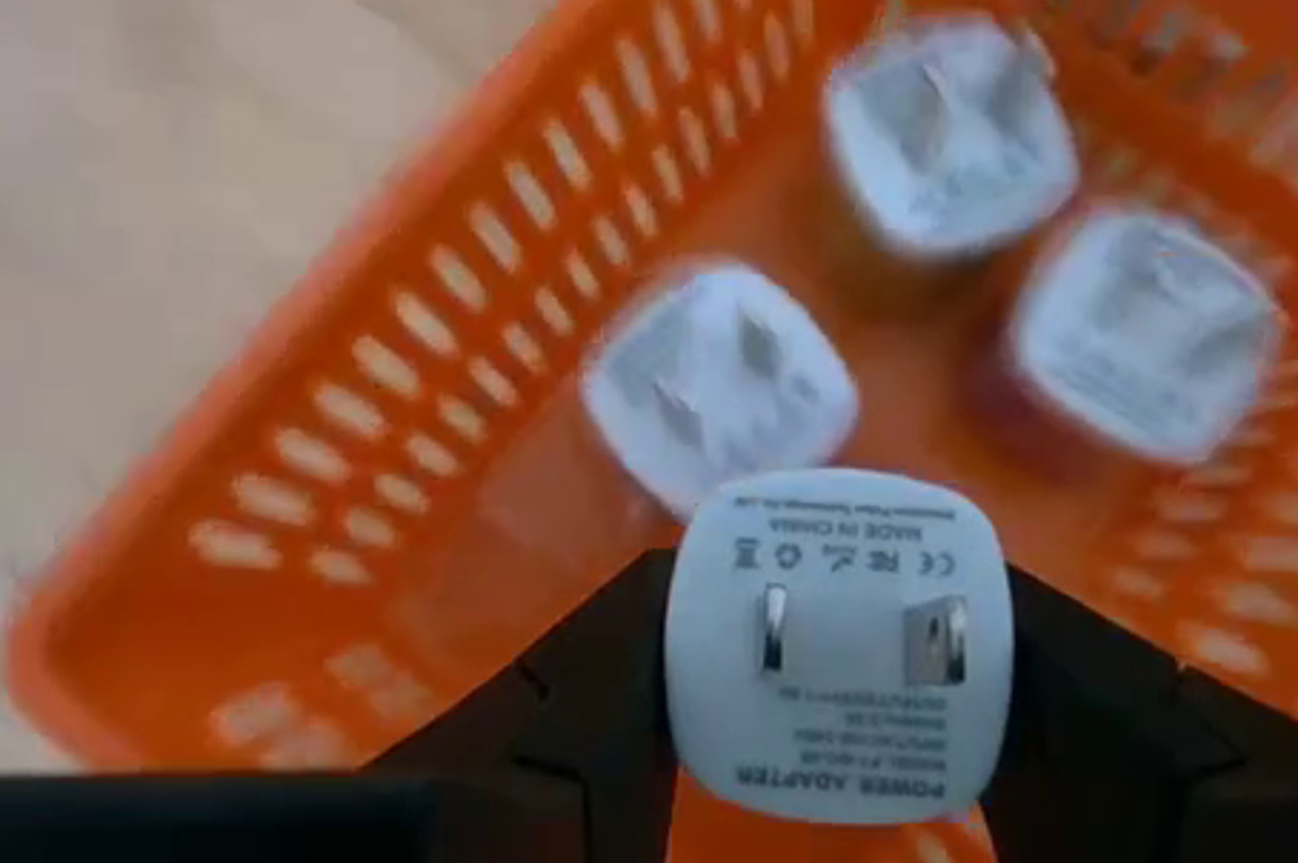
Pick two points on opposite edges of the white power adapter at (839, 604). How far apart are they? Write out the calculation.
Actual size ≈ 3.2 cm
Opposite edges: (839, 470), (839, 824)
Size in the image = 824 - 470 = 354 px
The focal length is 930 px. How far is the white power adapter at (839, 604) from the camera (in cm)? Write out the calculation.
Distance from the camera = focal length * actual size / size in the image = 930 * 3.2 / 354 = 8.4 cm
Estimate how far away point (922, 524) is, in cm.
8.8
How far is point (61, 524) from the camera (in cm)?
15.5
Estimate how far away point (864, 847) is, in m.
0.144
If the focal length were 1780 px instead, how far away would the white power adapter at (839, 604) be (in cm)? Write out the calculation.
Distance from the camera = focal length * actual size / size in the image = 1780 * 3.2 / 354 = 16.1 cm
